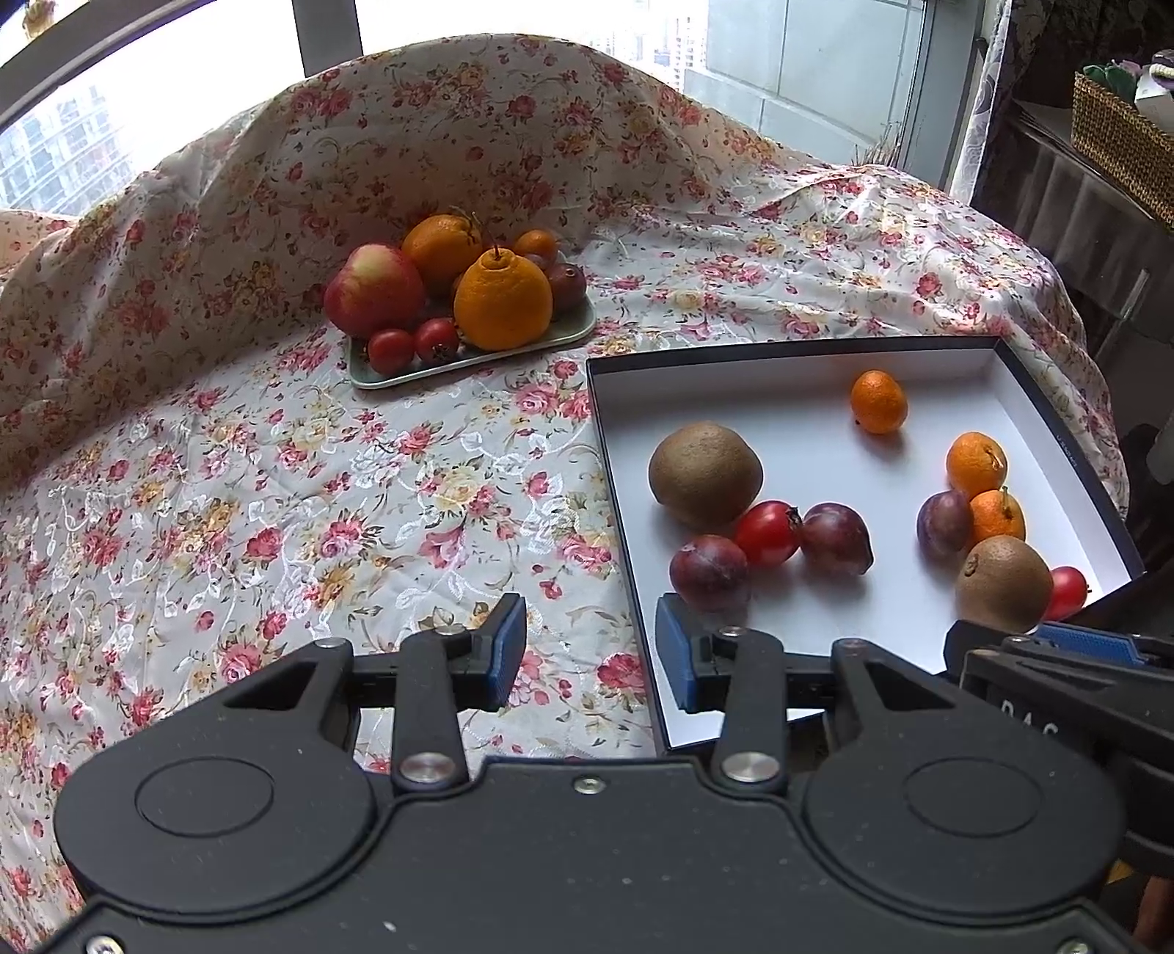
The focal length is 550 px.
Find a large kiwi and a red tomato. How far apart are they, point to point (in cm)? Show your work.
Large kiwi: pixel (703, 472), depth ≈ 24.6 cm
Red tomato: pixel (768, 528), depth ≈ 23.8 cm
Difference in the image plane ≈ 3.8 cm
Depth difference = 24.6 − 23.8 = 0.8 cm
Straight-line distance = √(difference in the image plane² + depth difference²) = √(3.8² + 0.8²) = 3.9 cm
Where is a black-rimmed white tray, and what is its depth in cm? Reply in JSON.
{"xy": [784, 395], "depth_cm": 32.5}
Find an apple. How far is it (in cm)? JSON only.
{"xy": [376, 293], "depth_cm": 33.1}
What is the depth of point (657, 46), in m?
2.77
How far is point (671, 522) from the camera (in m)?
0.27
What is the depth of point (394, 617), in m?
0.25
